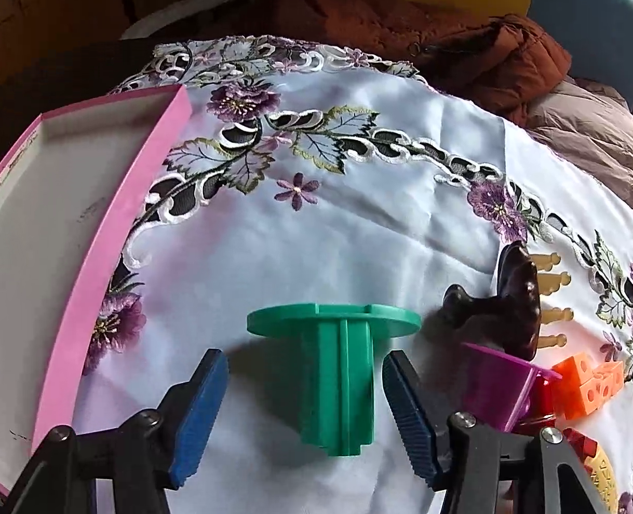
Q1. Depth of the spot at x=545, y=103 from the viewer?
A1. 15.5 inches

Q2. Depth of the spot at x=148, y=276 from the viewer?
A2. 6.5 inches

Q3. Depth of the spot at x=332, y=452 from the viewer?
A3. 4.0 inches

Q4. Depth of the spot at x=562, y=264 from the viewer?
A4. 7.6 inches

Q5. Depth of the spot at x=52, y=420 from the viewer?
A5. 3.7 inches

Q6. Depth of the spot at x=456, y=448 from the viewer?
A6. 2.5 inches

